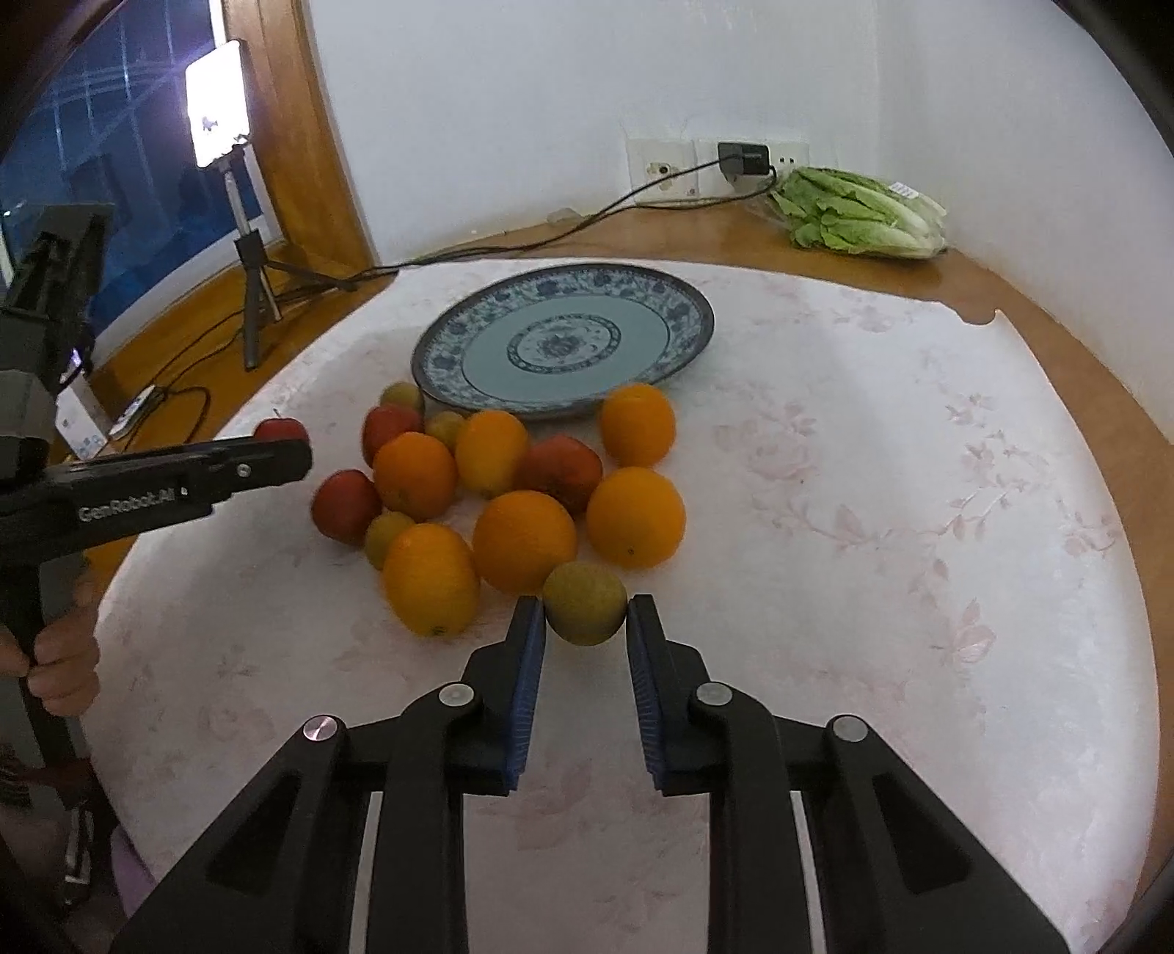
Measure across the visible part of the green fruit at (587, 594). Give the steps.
Real size ≈ 2.3 cm
Endpoints: (565, 640), (601, 566)
Apparent size = √((601 - 565)² + (640 - 566)²) = 82 px
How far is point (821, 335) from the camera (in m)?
0.244
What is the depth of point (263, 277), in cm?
36.2
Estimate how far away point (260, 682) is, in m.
0.136
